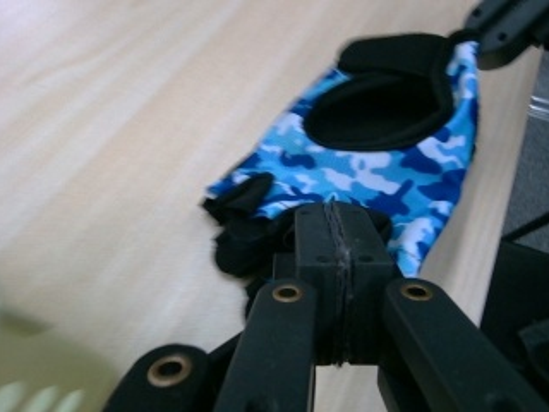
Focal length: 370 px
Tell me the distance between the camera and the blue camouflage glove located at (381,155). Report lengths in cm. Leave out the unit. 13.4
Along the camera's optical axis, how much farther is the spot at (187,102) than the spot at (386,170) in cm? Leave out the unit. 7.6
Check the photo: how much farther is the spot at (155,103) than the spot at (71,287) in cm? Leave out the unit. 5.3
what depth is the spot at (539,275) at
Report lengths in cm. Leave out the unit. 24.0
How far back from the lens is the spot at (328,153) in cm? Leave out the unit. 14.4
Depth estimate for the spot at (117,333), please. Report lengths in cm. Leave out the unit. 14.5
